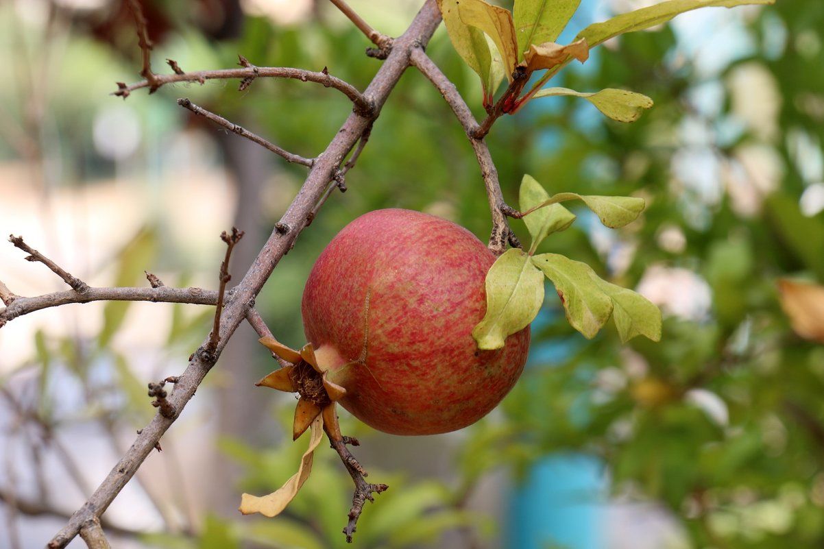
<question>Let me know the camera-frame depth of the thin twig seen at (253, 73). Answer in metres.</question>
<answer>0.412m</answer>
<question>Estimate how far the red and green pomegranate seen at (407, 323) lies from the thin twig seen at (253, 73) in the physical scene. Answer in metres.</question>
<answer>0.100m</answer>
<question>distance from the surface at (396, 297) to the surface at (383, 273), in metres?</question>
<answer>0.010m</answer>
